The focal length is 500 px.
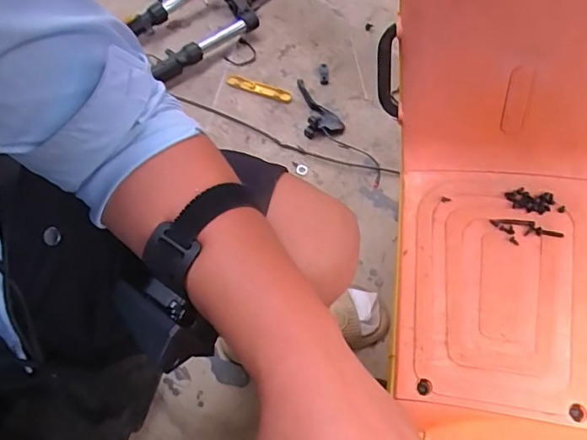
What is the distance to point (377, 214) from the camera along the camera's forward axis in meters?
0.952

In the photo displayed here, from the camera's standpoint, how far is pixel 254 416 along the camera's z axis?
828 millimetres

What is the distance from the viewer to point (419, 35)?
599 millimetres

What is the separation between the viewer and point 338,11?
110.7cm

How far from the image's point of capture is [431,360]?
2.032 ft

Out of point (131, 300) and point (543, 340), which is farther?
point (543, 340)

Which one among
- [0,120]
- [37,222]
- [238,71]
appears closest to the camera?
[0,120]

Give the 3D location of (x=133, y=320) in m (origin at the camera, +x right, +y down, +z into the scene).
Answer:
(-0.105, 0.066, 0.327)

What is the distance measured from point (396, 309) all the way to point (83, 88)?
49.6 cm

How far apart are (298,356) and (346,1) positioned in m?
1.036

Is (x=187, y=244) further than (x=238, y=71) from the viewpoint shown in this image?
No

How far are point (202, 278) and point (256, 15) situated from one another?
91.4 centimetres

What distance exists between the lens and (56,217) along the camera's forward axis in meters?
0.394

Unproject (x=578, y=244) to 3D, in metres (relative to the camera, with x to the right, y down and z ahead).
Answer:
(0.373, 0.033, 0.653)

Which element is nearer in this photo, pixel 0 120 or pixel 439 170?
pixel 0 120

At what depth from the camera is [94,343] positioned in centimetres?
40.8

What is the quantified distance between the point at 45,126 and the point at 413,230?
0.527m

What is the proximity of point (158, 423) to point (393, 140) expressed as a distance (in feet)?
2.245

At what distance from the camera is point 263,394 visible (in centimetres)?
26.8

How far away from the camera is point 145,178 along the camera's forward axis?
1.100ft

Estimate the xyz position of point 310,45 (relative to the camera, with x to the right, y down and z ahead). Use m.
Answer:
(0.037, -0.375, 1.069)

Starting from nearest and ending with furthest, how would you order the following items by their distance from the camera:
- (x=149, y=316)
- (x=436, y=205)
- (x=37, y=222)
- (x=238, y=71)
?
(x=149, y=316) < (x=37, y=222) < (x=436, y=205) < (x=238, y=71)

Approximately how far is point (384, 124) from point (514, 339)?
1.814ft
